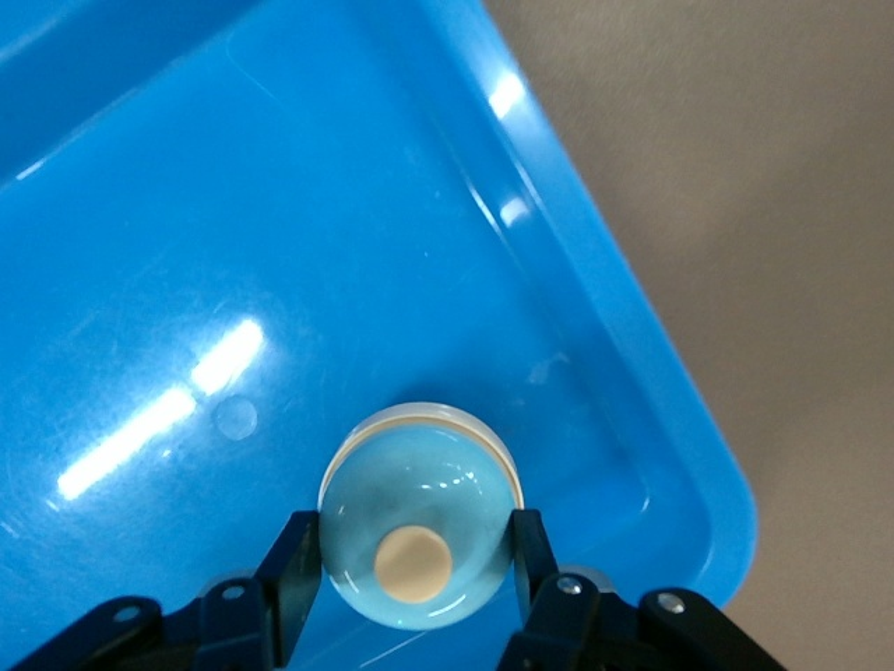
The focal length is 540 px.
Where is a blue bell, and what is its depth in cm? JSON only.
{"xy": [416, 529], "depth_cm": 13.7}
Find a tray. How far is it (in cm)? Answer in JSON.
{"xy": [211, 250], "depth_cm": 18.4}
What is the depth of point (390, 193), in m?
0.18
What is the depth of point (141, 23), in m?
0.16
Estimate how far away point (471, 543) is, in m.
0.14
